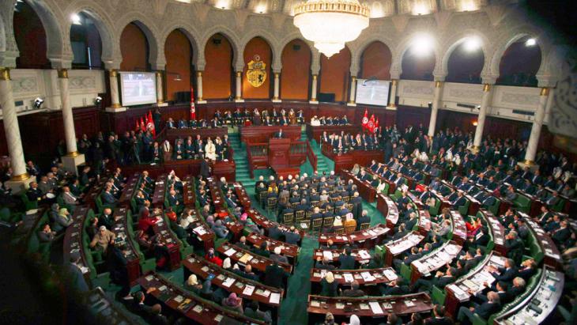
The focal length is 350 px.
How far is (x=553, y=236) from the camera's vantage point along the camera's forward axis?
902cm

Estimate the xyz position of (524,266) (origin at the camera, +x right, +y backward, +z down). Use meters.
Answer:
(5.88, -8.70, 2.58)

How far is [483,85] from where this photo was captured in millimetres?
19047

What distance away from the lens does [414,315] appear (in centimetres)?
716

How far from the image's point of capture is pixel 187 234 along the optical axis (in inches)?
436

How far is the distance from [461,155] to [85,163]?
1885 centimetres

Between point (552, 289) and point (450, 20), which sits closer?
point (552, 289)

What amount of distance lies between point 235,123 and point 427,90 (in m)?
12.6

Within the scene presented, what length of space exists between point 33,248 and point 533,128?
19.8 m

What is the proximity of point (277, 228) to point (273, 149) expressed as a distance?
878cm

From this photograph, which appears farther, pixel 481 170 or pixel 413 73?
pixel 413 73

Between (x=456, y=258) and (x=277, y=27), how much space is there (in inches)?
735

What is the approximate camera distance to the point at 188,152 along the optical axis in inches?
716

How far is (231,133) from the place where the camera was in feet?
71.6

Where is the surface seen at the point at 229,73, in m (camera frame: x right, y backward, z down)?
(-4.17, -24.72, -6.32)

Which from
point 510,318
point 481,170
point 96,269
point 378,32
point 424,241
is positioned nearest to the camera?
point 510,318

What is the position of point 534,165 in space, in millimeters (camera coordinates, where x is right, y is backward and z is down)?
(11518, -16344, 148)

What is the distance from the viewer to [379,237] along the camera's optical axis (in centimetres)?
1172

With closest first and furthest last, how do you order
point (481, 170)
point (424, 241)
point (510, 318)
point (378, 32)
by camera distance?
point (510, 318)
point (424, 241)
point (481, 170)
point (378, 32)

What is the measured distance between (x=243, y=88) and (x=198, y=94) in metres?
3.62

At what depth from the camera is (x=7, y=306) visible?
770mm

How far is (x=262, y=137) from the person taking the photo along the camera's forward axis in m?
21.4

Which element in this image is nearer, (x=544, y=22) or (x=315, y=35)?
(x=544, y=22)
